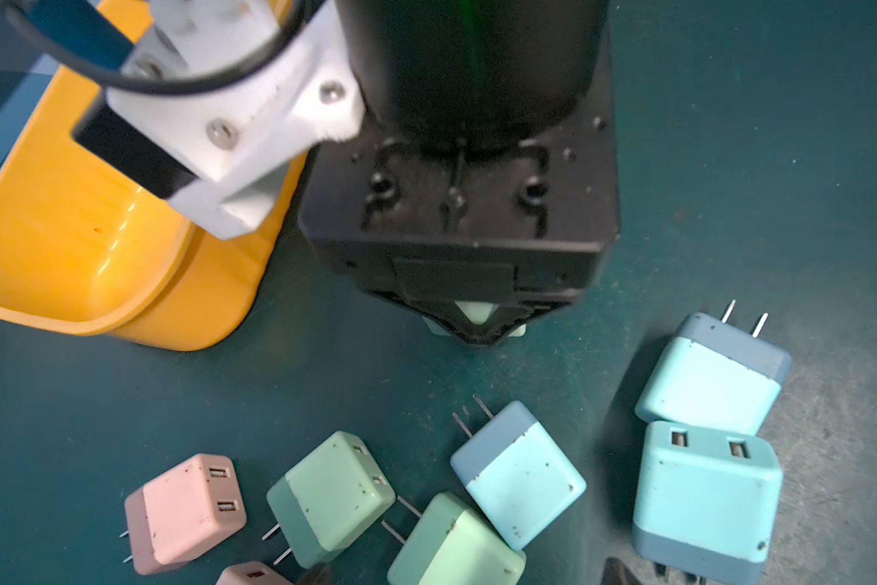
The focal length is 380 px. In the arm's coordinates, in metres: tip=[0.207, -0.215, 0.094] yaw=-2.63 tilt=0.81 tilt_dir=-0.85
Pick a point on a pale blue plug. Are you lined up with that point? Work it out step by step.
Pale blue plug: at (710, 481)
Going straight down, the gripper lands at: (498, 528)
Gap right in the picture ≈ 0.073 m
Gap up in the picture ≈ 0.016 m
Picture right, in the arm's axes = (cos(yaw), sin(yaw)) = (cos(-2.63), sin(-2.63)) = (-0.872, -0.490)
Picture up, in the arm's axes = (-sin(yaw), cos(yaw)) = (0.490, -0.872)
Move = gap right · picture right + gap up · picture up = 0.073 · (-0.872, -0.490) + 0.016 · (0.490, -0.872) = (-0.056, -0.050) m
New position = tip + move = (0.207, -0.215) + (-0.056, -0.050) = (0.151, -0.265) m
Distance to move = √((-0.056)² + (-0.050)²) = 0.075 m
Lined up (within 0.02 m)? 0.075 ≥ 0.02, so no
